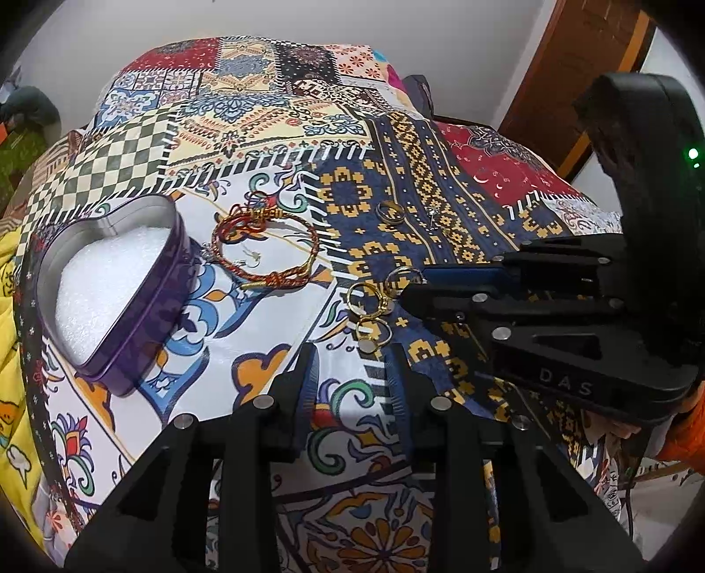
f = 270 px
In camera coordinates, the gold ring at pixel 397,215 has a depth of 20 cm.
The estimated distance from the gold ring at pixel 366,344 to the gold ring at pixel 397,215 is 11 cm.
